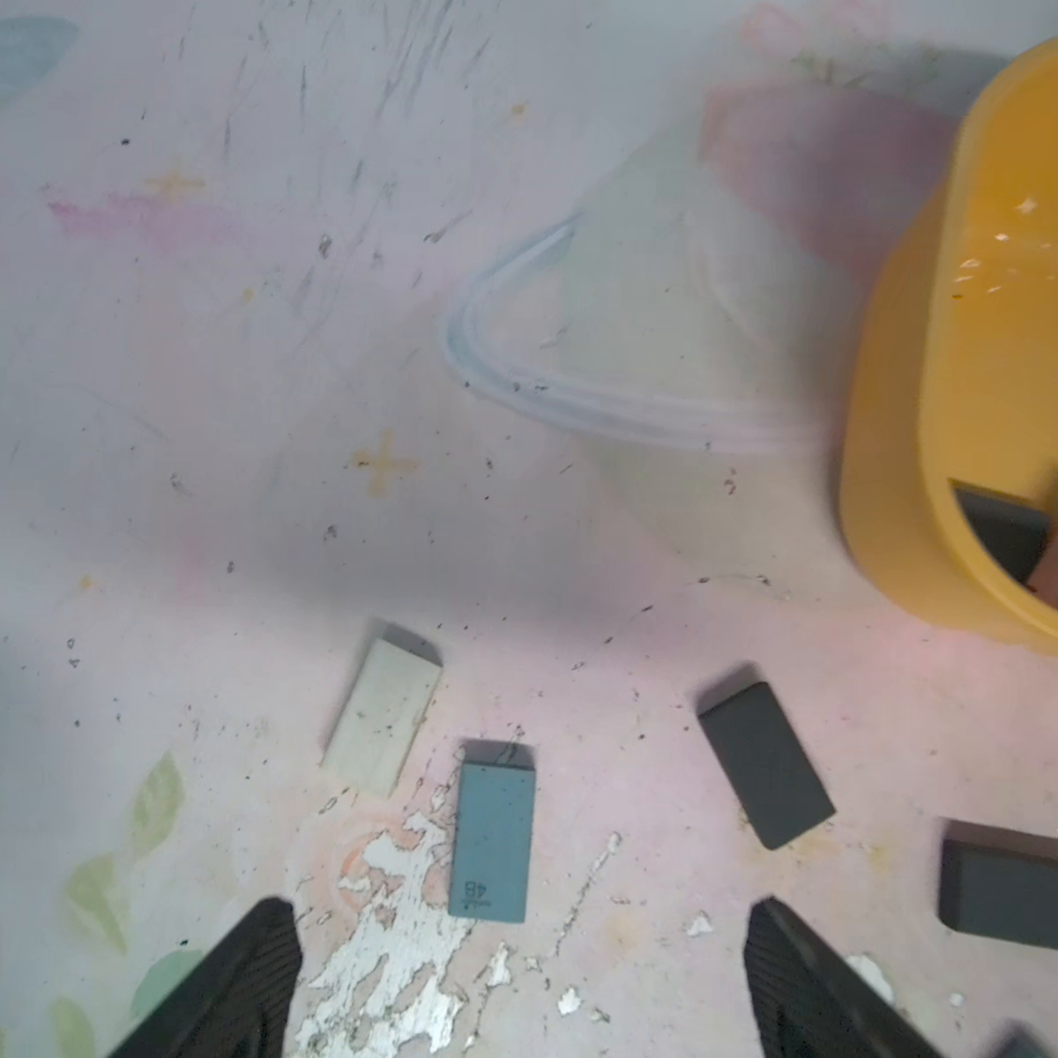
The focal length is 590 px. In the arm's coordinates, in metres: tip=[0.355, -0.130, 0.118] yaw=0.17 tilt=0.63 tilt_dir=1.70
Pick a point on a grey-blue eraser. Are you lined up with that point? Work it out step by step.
Grey-blue eraser: pixel (499, 791)
Where the gripper would land if it went straight down: (519, 770)
Offset right in the image ≈ -0.007 m
Offset up in the image ≈ -0.006 m
Image right, in the arm's axes = (cos(yaw), sin(yaw)) = (cos(0.17), sin(0.17)) = (0.986, 0.169)
Image up, in the arm's axes = (-sin(yaw), cos(yaw)) = (-0.169, 0.986)
Move = offset right * image right + offset up * image up = -0.007 * (0.986, 0.169) + (-0.006) * (-0.169, 0.986) = (-0.006, -0.007) m
Goal = tip + move = (0.355, -0.130) + (-0.006, -0.007) = (0.349, -0.137) m
Distance to move = sqrt((-0.006)^2 + (-0.007)^2) = 0.009 m
Lined up (within 0.02 m)? 0.009 < 0.02, so yes
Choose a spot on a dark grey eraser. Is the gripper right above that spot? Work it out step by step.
Dark grey eraser: pixel (1022, 897)
Where the gripper would land if it went straight down: (519, 770)
Offset right in the image ≈ 0.158 m
Offset up in the image ≈ -0.036 m
Image right, in the arm's axes = (cos(yaw), sin(yaw)) = (cos(0.17), sin(0.17)) = (0.986, 0.169)
Image up, in the arm's axes = (-sin(yaw), cos(yaw)) = (-0.169, 0.986)
Move = offset right * image right + offset up * image up = 0.158 * (0.986, 0.169) + (-0.036) * (-0.169, 0.986) = (0.162, -0.009) m
Goal = tip + move = (0.355, -0.130) + (0.162, -0.009) = (0.517, -0.139) m
Distance to move = sqrt(0.162^2 + (-0.009)^2) = 0.162 m
Lined up (within 0.02 m)? 0.162 >= 0.02, so no
